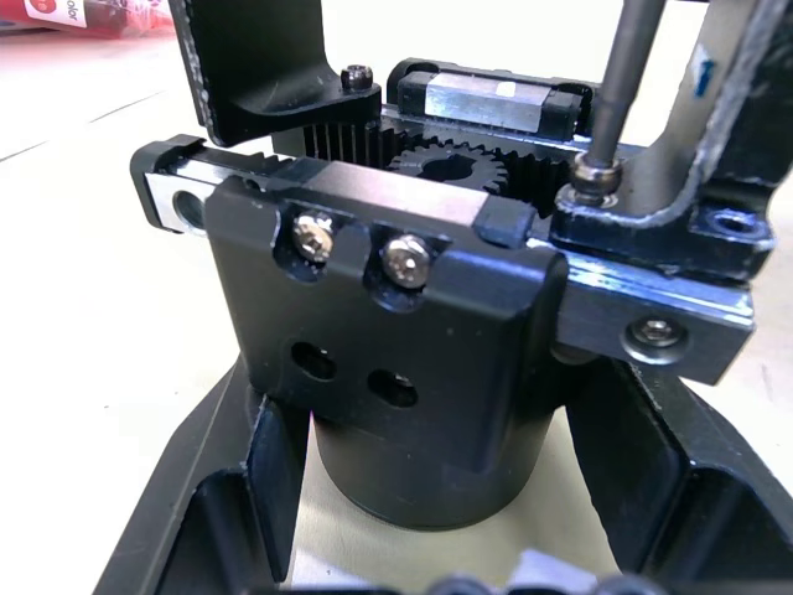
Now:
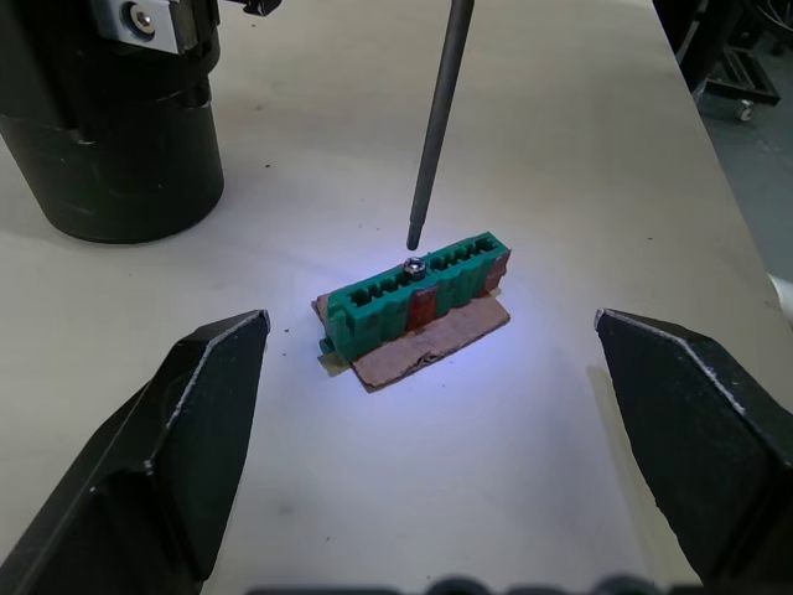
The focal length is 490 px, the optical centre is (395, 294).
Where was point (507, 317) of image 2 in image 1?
out of view
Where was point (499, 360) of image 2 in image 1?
out of view
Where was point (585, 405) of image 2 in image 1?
out of view
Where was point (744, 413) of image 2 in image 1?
on the gripper
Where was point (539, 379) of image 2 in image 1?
out of view
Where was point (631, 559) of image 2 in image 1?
out of view
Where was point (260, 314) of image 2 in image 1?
out of view
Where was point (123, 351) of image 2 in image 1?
out of view
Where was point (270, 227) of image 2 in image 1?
hidden
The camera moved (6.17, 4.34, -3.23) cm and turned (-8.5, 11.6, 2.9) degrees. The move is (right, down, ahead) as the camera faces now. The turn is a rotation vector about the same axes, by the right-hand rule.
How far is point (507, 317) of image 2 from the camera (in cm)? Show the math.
In image 1: out of view, so can't triangulate
Estimated depth ≈ 12.6 cm
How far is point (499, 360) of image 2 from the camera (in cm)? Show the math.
In image 1: out of view, so can't triangulate
Estimated depth ≈ 12.0 cm
